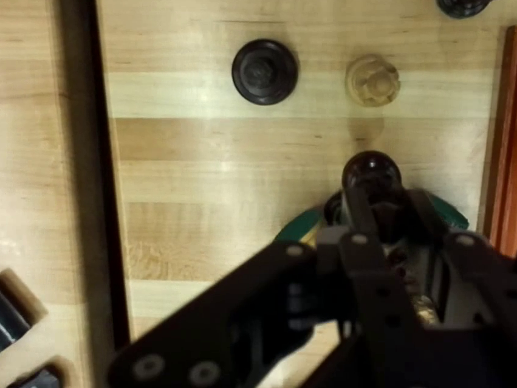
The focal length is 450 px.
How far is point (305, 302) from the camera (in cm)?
11.8
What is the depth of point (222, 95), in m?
0.256
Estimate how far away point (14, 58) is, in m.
0.256
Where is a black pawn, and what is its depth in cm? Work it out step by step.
Location: (265, 72)
Edges: (231, 72), (298, 72)
Apparent span = 298 − 231 = 67 px
Physical span ≈ 3.6 cm
Depth = focal length × physical span ÷ apparent span = 450 × 3.6 ÷ 67 = 24.2 cm
